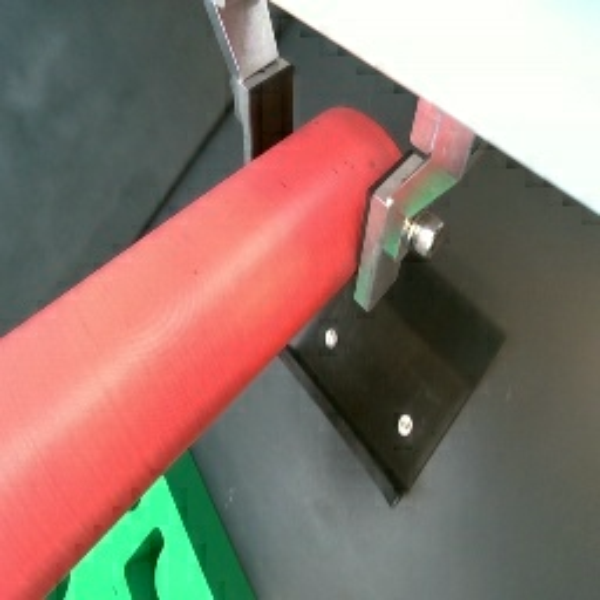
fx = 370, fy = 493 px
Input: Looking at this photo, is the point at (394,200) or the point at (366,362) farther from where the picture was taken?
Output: point at (366,362)
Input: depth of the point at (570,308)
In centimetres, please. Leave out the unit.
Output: 25.4
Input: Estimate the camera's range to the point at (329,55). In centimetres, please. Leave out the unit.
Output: 38.0
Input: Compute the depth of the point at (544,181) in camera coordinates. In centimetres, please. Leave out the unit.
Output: 27.9
